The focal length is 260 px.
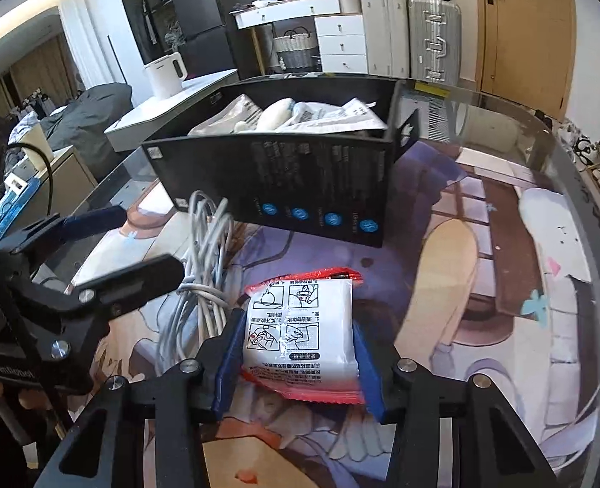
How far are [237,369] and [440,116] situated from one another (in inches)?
15.31

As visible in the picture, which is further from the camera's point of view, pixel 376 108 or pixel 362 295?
pixel 376 108

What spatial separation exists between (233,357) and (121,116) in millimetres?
1956

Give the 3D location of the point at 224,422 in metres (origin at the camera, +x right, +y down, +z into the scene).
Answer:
(-0.037, 0.089, 0.104)

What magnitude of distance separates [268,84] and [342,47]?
178.9cm

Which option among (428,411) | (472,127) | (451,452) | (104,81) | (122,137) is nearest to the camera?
(428,411)

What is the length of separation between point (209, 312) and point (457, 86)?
6.389 ft

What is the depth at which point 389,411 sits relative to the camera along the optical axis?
0.060 m

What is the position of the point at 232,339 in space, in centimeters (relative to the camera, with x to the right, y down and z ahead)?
(-2.6, 3.7, 9.4)

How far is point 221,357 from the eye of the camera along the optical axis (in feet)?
0.268

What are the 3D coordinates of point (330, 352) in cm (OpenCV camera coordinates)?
(1.2, 4.3, 9.7)

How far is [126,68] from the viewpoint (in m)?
2.099

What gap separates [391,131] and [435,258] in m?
0.084

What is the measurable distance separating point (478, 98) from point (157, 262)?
56.7 centimetres

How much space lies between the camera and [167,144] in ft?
0.507

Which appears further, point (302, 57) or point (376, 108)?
point (302, 57)

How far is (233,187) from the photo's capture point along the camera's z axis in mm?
165

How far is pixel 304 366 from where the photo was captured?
96 mm

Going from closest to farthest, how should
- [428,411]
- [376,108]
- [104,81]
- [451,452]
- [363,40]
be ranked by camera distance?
[428,411]
[451,452]
[376,108]
[363,40]
[104,81]

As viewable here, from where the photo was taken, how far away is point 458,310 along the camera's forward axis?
124mm

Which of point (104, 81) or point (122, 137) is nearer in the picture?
point (122, 137)

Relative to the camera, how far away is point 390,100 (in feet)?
0.605

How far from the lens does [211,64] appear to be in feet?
6.062
